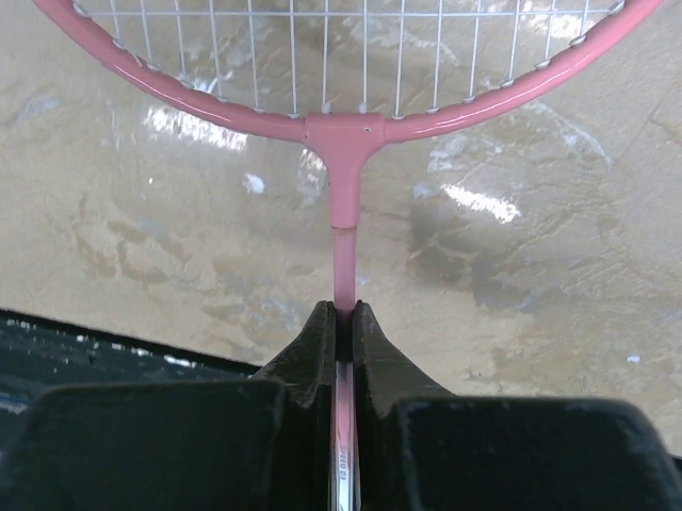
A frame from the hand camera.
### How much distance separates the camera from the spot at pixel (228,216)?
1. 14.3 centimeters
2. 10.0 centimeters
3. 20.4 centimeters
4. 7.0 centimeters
3

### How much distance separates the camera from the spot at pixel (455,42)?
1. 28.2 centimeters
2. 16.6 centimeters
2

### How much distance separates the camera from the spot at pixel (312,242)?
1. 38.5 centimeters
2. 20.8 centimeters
2

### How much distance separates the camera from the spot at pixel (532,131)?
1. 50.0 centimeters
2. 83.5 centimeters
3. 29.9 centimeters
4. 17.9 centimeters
4

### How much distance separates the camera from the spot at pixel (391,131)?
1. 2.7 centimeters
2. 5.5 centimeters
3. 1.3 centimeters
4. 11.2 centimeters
4

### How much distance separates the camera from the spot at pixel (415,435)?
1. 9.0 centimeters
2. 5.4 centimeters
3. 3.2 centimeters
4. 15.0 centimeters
3

